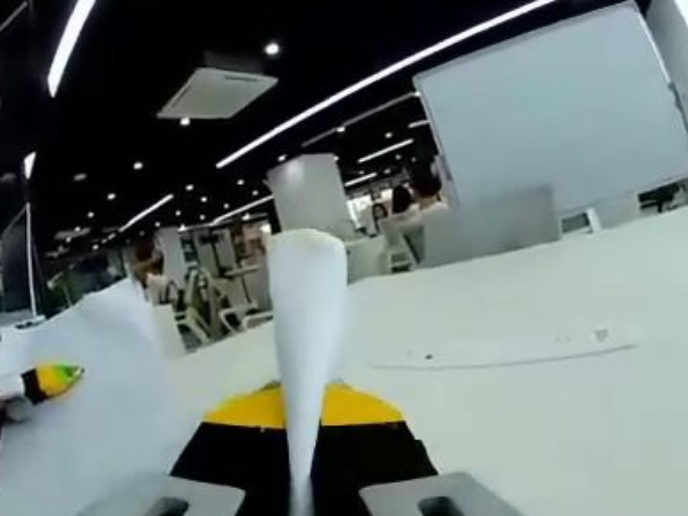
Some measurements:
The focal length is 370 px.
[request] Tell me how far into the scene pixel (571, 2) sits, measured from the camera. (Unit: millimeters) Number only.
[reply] 2966
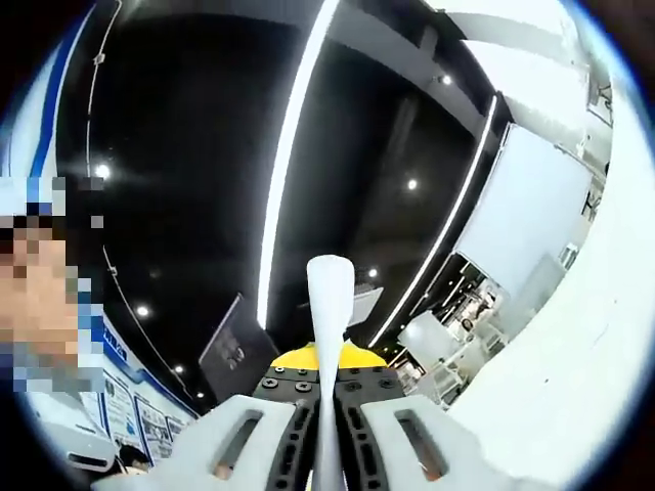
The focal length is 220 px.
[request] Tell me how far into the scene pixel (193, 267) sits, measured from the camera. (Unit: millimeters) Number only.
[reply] 2185
